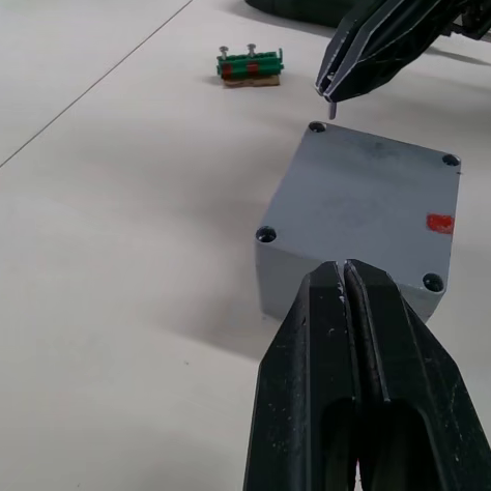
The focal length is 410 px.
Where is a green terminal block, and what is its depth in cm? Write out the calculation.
Position in the image: (252, 65)
Edges: (217, 64), (282, 59)
Size in the image = sqrt((282 - 217)**2 + (64 - 59)**2) = 65 px
True size ~ 4.8 cm
Depth = focal length * true size / size in the image = 410 * 4.8 / 65 = 30.3 cm
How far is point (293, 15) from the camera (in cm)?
35.9
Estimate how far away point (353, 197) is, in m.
0.166
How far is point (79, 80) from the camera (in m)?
0.305
